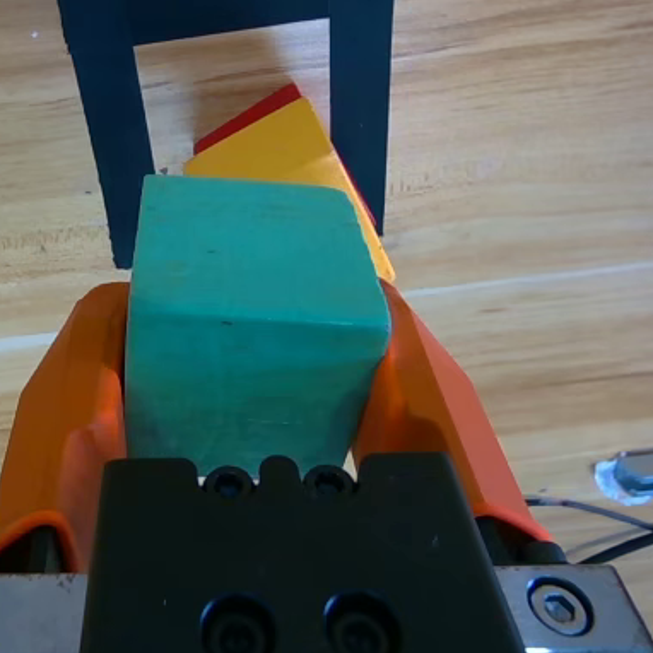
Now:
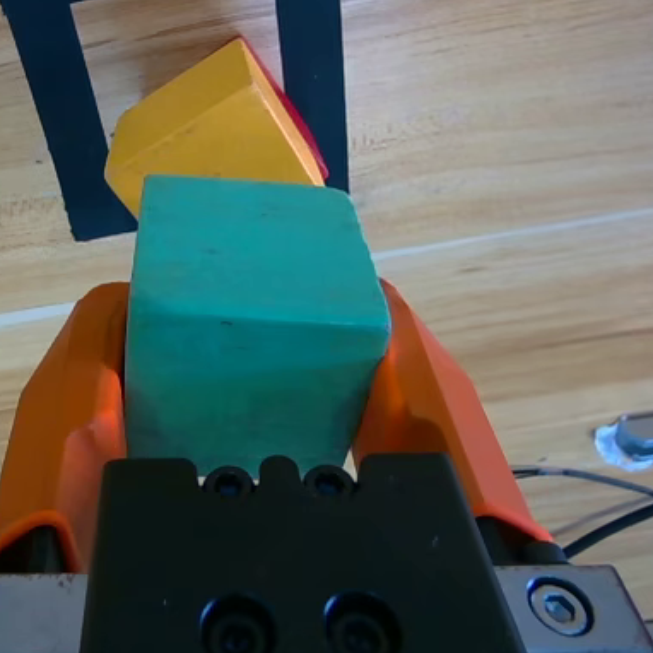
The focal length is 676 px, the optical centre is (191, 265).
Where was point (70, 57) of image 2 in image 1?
[129, 95]
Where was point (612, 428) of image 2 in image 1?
[612, 463]
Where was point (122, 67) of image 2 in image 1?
[177, 108]
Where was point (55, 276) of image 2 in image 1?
hidden
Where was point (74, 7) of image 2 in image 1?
[137, 50]
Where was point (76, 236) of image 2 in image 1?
[117, 264]
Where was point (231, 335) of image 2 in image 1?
moved
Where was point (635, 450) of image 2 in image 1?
[632, 485]
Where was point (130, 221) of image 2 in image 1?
hidden
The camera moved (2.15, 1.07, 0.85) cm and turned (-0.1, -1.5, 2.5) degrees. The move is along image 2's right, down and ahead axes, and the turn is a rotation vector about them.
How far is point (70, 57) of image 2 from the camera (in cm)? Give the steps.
Match in image 1: (129, 95)
Lens distortion: small
With the camera's turn undone = (129, 95) rotated by (0.1, 1.5, -2.5) degrees = (139, 97)
Parallax in x = 139 - 70 = 69 px
Pixels from centre = 139 - 191 = -52 px
Depth = (focal length · move right - pixels from centre · move ahead) / parallax = (676 · 2.15 - (-52) · 0.85) / 69 = (1453.4 - (-44.2)) / 69 = 1497.6 / 69 = 21.7 cm
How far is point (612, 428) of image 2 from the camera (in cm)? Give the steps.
Match in image 1: (612, 463)
Lens distortion: small
With the camera's turn undone = (612, 463) rotated by (0.1, 1.5, -2.5) degrees = (645, 446)
Parallax in x = 645 - 612 = 33 px
Pixels from centre = 645 - 191 = 454 px
Depth = (focal length · move right - pixels from centre · move ahead) / parallax = (676 · 2.15 - 454 · 0.85) / 33 = (1453.4 - 385.9) / 33 = 1067.5 / 33 = 32.3 cm
